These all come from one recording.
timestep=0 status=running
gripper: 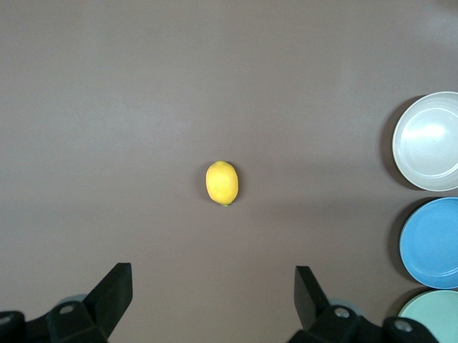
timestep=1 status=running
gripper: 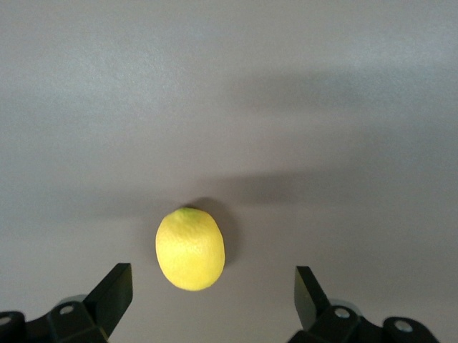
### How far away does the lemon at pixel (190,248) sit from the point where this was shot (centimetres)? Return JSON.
{"value_cm": 23.5}

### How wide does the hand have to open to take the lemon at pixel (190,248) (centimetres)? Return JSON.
{"value_cm": 6.4}

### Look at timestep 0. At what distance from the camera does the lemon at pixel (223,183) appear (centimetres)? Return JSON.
{"value_cm": 52.2}

